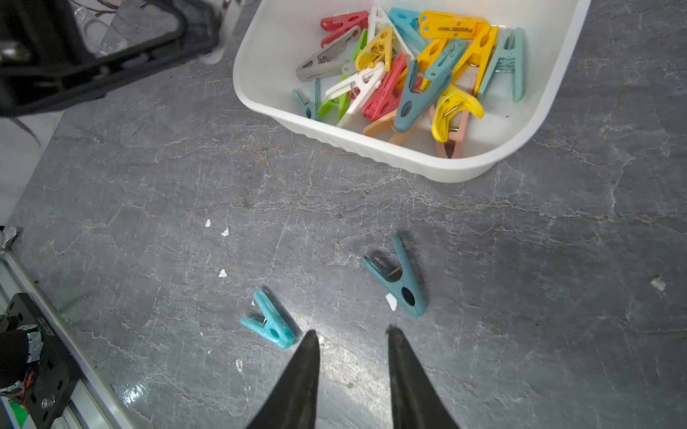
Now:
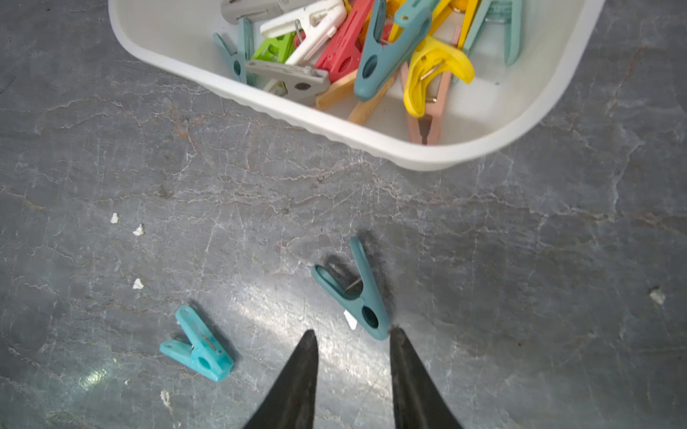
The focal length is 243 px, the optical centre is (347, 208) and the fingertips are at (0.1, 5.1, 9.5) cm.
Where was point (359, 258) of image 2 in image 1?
[399, 249]
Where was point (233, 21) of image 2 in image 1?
[304, 80]
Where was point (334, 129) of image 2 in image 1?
[377, 147]
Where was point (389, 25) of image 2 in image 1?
[420, 79]
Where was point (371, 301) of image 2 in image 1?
[409, 283]
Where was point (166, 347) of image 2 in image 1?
[245, 321]
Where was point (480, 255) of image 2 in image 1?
[498, 250]
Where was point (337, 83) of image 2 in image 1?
[380, 120]
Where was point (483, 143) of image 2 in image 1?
[492, 154]
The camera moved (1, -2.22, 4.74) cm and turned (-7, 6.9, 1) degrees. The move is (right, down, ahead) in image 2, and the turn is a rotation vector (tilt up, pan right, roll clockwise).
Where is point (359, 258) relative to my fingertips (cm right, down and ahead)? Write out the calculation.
Same point in image 1: (399, 249)
Lens distortion: small
With the camera's turn undone = (399, 249) rotated by (7, -6.9, -1) degrees = (369, 218)
Parallax in y = 218 − 258 = -40 px
Pixels from centre = 218 − 208 = 10 px
Depth = (focal length × move down − pixels from centre × move ahead) ÷ parallax = (243 × (-2.22) − 10 × 4.74) ÷ (-40) = (-539.46 − 47.4) ÷ (-40) = -586.86 ÷ (-40) = 14.7 cm
Right of the camera ≈ 0.7 cm
Down from the camera ≈ 2.8 cm
From the fingertips = (right, down, depth) − fingertips = (0.7, 2.8, 14.7) − (0.1, 5.1, 9.5) = (0.6, -2.3, 5.2) cm
Between the fingers? no
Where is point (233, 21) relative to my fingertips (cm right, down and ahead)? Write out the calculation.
Same point in image 1: (304, 80)
Lens distortion: small
With the camera's turn undone = (304, 80) rotated by (7, -6.9, -1) degrees = (265, 35)
Parallax in x = 265 − 233 = 32 px
Pixels from centre = 265 − 347 = -82 px
Depth = (focal length × move right − pixels from centre × move ahead) ÷ parallax = (243 × 1 − (-82) × 4.74) ÷ 32 = (243 − (-388.68)) ÷ 32 = 631.68 ÷ 32 = 19.7 cm
Right of the camera ≈ -9.4 cm
Down from the camera ≈ -14.1 cm
From the fingertips = (right, down, depth) − fingertips = (-9.4, -14.1, 19.7) − (0.1, 5.1, 9.5) = (-9.5, -19.2, 10.2) cm
Between the fingers? no
